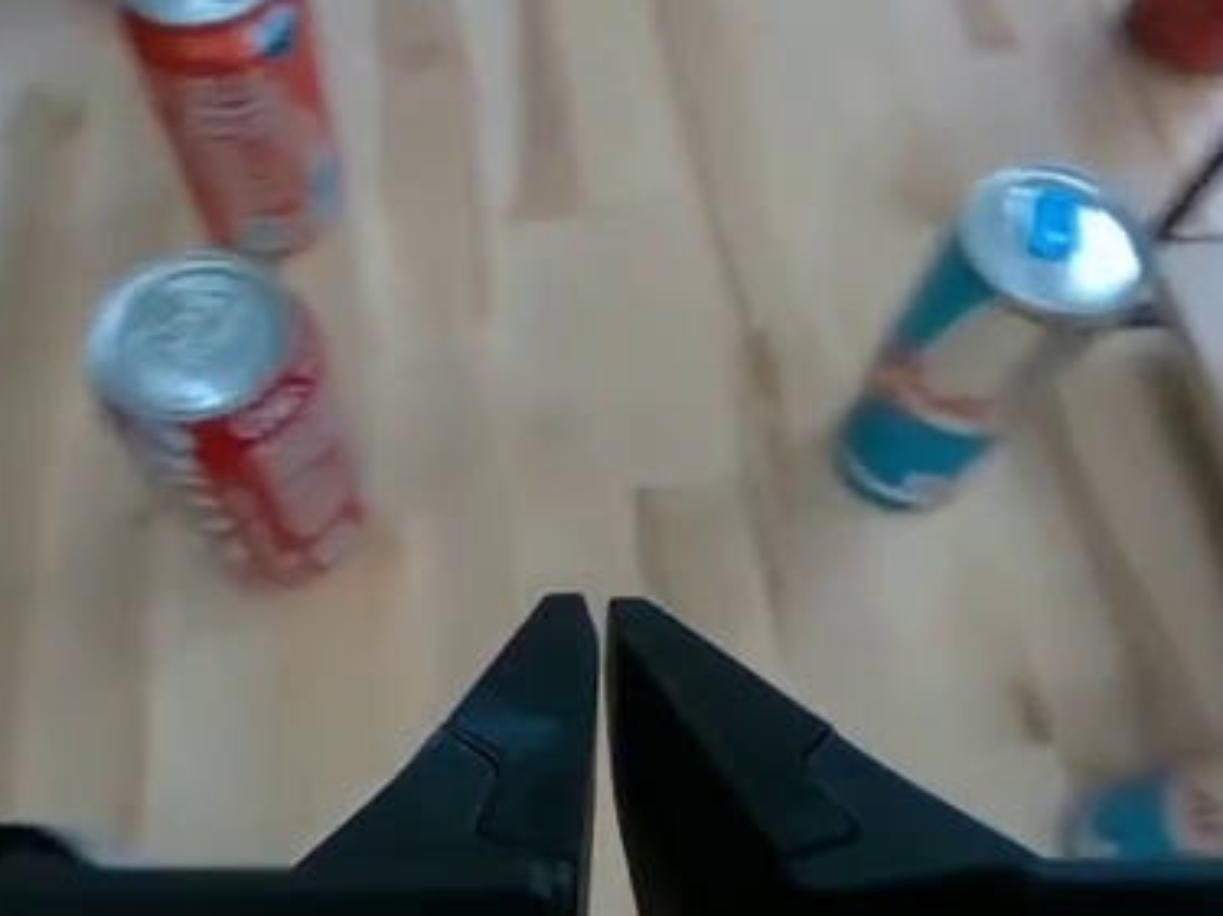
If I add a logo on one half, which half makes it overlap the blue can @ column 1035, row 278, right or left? right
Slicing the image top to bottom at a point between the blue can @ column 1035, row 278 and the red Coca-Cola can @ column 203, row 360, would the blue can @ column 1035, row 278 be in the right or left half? right
